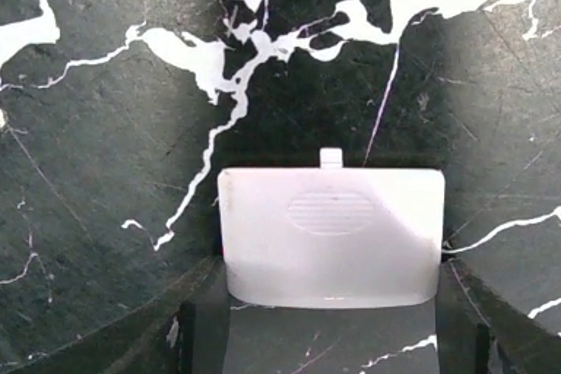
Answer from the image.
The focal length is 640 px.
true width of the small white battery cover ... 1.9 inches.
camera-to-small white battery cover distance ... 5.5 inches.
